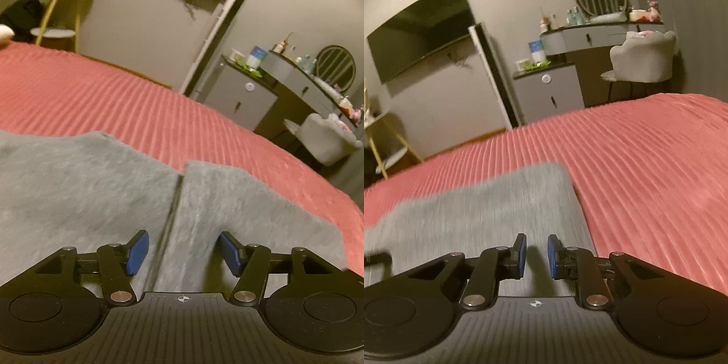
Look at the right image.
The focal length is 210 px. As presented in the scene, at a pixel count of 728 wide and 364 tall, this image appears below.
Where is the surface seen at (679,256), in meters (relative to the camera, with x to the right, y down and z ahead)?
(0.123, 0.066, 0.154)

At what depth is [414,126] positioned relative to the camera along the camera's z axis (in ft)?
5.405

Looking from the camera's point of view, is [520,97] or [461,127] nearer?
[520,97]

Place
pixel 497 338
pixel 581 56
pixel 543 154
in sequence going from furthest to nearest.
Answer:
1. pixel 581 56
2. pixel 543 154
3. pixel 497 338

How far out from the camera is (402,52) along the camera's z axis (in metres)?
1.194

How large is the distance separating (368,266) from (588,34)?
1.443 metres

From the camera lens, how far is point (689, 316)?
0.134 feet

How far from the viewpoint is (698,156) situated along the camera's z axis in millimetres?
245

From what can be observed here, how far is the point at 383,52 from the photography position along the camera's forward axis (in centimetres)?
113.5

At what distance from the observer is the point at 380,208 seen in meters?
0.388

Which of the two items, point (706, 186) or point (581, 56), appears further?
point (581, 56)

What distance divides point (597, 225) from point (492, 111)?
1.696 m

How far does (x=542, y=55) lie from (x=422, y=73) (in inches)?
40.78

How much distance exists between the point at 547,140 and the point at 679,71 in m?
1.432

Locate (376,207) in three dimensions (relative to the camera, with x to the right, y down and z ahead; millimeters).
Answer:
(-421, 60, 398)

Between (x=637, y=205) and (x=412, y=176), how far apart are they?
49.8 cm

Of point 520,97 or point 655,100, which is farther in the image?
point 520,97

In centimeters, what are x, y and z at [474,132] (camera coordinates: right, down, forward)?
(-63.1, -44.7, 177.6)

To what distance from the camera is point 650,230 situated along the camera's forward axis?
187mm

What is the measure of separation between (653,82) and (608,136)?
1020 mm

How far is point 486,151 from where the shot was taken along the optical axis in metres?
0.426

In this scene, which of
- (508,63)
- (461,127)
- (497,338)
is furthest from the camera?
(461,127)

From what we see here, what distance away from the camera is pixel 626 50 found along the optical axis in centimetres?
95.2
